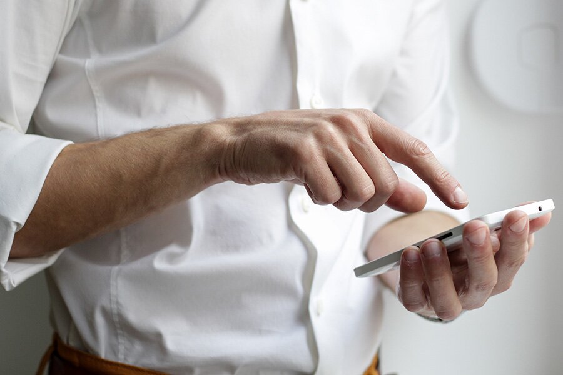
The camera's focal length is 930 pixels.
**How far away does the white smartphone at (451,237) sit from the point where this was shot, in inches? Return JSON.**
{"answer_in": 22.9}

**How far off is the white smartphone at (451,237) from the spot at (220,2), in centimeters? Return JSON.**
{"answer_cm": 24.5}

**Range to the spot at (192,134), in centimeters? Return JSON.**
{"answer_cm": 60.6}

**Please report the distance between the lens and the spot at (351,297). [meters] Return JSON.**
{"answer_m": 0.778}

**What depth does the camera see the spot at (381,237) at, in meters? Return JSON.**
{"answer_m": 0.817}

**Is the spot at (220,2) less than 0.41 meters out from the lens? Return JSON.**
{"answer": false}

